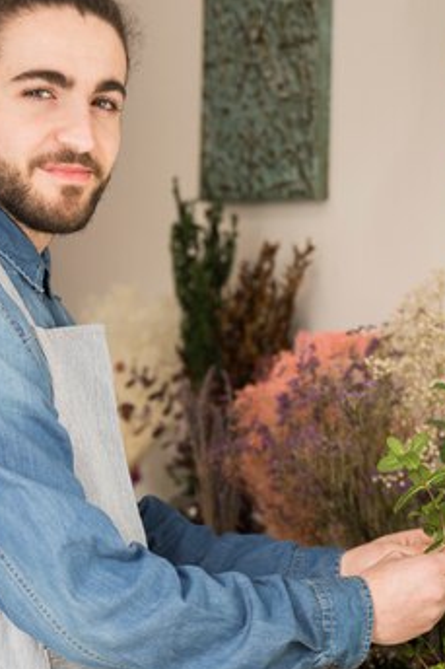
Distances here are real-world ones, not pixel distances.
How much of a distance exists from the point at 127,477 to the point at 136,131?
76.4 inches

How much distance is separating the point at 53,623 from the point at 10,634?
133 mm

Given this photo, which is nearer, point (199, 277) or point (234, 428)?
point (234, 428)

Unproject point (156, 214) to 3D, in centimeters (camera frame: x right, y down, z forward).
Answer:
(-15, -28, 336)

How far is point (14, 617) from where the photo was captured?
140 centimetres

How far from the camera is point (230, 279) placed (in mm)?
2886

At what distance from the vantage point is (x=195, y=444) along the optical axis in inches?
96.4

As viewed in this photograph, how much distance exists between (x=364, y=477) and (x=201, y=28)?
1.45 metres

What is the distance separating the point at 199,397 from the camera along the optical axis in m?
2.53

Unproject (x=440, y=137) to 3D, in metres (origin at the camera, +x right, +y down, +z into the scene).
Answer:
(0.33, -0.30, 2.18)

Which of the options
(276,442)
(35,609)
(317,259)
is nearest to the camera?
(35,609)

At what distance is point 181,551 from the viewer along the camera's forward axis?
1.85 m

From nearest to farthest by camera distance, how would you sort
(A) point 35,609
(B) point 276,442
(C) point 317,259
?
1. (A) point 35,609
2. (B) point 276,442
3. (C) point 317,259

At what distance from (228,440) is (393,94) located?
615 mm

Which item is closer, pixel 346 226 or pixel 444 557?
pixel 444 557

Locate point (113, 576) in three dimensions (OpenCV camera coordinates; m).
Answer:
(-0.10, 0.23, 1.37)

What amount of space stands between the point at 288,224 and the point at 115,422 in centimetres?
111

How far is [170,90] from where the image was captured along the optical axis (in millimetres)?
3255

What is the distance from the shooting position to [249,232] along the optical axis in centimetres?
286

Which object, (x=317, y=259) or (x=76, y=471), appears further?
(x=317, y=259)

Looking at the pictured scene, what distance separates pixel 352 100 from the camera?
2.44 metres

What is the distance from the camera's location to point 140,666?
4.58 ft

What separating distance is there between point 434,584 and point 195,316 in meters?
1.39
